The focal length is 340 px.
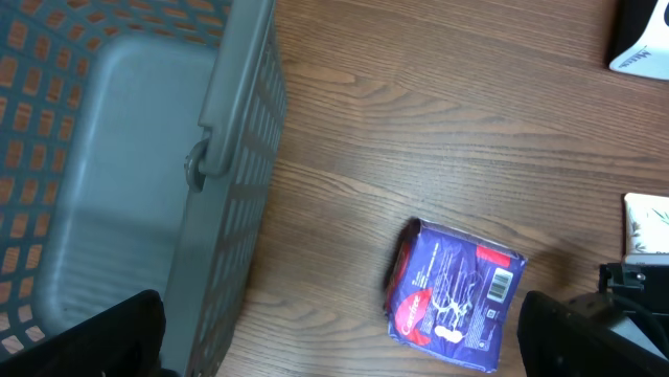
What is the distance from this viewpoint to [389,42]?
1.370 feet

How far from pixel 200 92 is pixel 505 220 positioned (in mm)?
402

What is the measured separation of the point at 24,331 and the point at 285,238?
0.987 feet

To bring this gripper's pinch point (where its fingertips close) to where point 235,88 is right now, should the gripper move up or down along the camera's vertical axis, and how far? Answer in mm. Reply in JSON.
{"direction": "up", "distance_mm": 74}

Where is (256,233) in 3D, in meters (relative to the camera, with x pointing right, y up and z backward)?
(-0.088, -0.048, -0.377)

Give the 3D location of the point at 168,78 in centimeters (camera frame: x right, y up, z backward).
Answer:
(-20.7, 13.9, -41.8)

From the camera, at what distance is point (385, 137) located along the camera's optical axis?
1.358 feet

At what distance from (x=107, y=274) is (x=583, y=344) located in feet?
1.594

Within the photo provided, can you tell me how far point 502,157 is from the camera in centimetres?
40.8

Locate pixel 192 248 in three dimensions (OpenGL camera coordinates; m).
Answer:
(-0.060, -0.024, -0.141)

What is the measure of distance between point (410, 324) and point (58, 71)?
46.0cm

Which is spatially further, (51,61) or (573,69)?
(573,69)

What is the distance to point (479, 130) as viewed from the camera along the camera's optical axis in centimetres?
41.0

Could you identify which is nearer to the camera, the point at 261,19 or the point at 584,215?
the point at 261,19

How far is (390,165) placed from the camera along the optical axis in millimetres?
413

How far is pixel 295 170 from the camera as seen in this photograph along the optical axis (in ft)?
1.369

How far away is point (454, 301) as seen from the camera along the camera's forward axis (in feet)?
1.139

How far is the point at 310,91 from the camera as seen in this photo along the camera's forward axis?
42.0 centimetres

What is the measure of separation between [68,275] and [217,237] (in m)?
0.400

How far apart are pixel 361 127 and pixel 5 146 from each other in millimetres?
362

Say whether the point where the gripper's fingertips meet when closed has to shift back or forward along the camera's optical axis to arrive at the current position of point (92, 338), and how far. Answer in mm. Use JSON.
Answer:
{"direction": "back", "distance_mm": 26}

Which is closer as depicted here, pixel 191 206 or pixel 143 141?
pixel 191 206

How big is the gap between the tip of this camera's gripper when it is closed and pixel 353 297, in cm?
32.9

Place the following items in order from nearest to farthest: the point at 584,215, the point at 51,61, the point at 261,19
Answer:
the point at 261,19
the point at 51,61
the point at 584,215

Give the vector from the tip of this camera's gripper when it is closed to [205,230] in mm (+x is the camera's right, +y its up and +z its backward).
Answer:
(-54, 17, -46)

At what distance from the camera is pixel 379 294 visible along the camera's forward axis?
1.340 ft

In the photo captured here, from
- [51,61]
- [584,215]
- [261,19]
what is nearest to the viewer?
[261,19]
